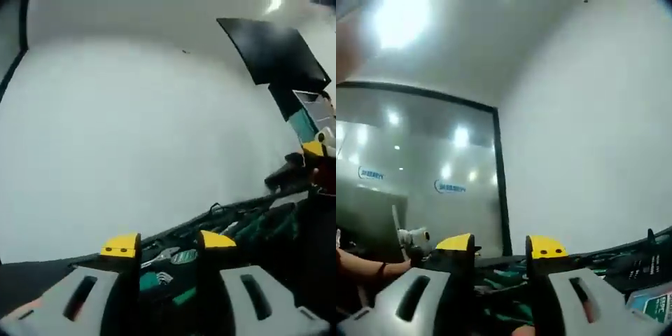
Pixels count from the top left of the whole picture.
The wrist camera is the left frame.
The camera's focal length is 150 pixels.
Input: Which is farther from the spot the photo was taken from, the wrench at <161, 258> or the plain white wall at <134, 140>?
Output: plain white wall
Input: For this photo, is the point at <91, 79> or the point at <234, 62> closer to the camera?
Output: point at <91, 79>
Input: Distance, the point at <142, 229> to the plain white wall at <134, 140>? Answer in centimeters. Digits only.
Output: 42.0
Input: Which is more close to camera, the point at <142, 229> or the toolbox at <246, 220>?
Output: toolbox at <246, 220>
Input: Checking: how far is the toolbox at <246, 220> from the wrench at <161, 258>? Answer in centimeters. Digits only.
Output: 21.0
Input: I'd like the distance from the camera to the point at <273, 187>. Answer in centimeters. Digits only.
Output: 109.6
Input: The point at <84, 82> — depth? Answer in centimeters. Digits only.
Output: 66.9
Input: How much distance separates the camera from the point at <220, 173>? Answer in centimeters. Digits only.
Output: 89.8
